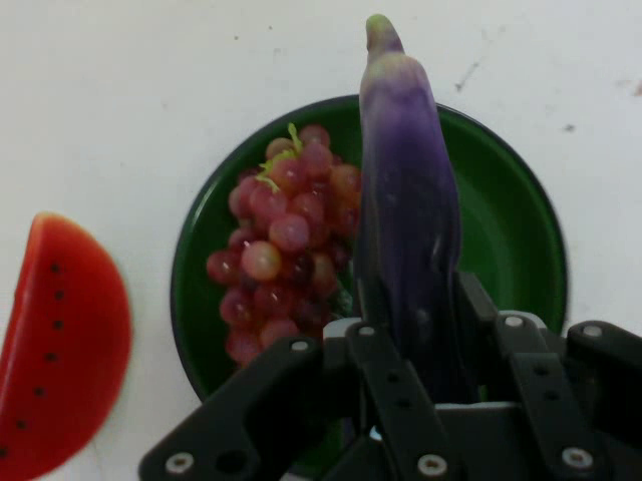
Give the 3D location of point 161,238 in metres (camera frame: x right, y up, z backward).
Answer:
(-0.109, 0.000, -0.411)

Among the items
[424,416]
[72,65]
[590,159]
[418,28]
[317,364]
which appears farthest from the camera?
[72,65]

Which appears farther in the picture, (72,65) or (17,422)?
(72,65)

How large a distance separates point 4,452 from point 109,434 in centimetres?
8.4

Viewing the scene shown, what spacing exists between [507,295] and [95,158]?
29.6 cm

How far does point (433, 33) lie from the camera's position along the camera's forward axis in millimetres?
405

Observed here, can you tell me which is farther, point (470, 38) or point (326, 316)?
point (470, 38)

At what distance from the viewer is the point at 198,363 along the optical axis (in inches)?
13.77

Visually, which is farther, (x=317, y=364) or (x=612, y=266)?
(x=612, y=266)

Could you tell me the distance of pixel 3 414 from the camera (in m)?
0.303

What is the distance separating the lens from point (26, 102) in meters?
0.464

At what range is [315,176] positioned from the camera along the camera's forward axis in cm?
34.7

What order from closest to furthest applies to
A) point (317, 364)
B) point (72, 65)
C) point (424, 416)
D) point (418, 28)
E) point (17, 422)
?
point (424, 416), point (317, 364), point (17, 422), point (418, 28), point (72, 65)

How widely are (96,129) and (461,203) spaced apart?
0.873ft

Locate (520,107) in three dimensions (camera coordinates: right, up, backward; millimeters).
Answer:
(123, 82, -380)

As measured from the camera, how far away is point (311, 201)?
330 millimetres

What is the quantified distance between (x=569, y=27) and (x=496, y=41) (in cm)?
4.5

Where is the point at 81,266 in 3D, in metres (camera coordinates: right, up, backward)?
(-0.135, -0.015, -0.343)

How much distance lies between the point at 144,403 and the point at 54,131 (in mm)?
213

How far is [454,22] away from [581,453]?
0.360 m

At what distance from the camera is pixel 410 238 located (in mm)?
181

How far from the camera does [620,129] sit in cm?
36.4

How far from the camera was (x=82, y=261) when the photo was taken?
344 millimetres
